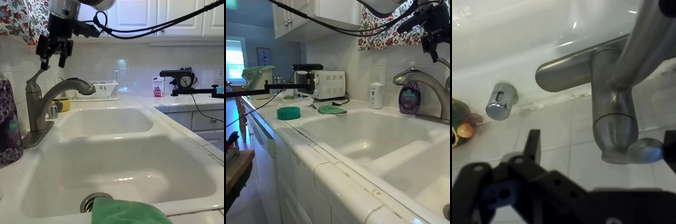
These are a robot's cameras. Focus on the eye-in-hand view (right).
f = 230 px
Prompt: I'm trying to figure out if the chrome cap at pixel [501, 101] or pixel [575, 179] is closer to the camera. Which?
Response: pixel [575, 179]

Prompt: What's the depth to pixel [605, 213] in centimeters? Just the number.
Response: 7.3

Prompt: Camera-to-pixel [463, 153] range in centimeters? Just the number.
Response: 45.5

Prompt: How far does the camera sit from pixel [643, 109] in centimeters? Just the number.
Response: 35.0

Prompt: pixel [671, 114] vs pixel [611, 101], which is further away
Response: pixel [671, 114]

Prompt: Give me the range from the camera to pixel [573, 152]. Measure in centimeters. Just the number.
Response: 34.4

